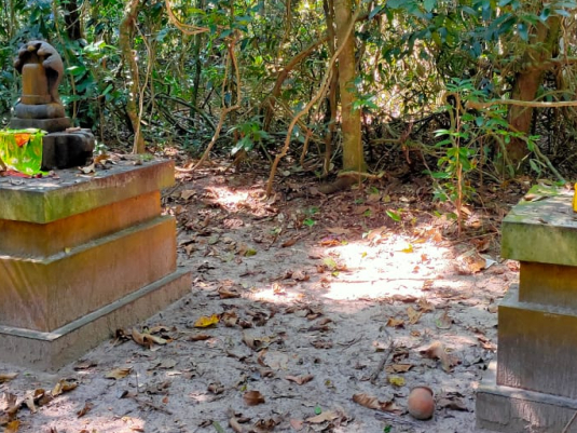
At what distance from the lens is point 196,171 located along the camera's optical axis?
24.7ft

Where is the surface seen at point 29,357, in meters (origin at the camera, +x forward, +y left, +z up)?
(3.64, 1.25, -0.68)

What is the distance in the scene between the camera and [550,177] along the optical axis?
6.60 meters

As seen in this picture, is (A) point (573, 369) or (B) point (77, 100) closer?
(A) point (573, 369)

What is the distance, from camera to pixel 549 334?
291 cm

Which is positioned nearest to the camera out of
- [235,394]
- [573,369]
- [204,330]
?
[573,369]

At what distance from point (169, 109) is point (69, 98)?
1857 mm

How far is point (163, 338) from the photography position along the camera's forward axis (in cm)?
404

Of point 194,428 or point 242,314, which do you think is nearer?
point 194,428

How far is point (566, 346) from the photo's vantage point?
9.49 ft

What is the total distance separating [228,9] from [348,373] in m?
3.71

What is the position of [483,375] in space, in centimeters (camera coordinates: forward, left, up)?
(320, -84, -68)

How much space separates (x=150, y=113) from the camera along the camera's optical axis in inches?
314

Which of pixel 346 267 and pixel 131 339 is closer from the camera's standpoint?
pixel 131 339

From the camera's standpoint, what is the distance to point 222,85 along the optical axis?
703 cm

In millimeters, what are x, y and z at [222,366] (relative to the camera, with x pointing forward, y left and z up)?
(3722, 325, -738)

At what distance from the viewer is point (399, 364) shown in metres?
3.69

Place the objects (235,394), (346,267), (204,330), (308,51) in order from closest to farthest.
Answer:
(235,394) → (204,330) → (346,267) → (308,51)

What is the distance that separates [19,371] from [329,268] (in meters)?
2.26

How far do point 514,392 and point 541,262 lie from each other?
1.77 feet

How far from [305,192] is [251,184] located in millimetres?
616

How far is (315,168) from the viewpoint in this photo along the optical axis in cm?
716

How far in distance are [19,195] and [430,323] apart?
2308 millimetres
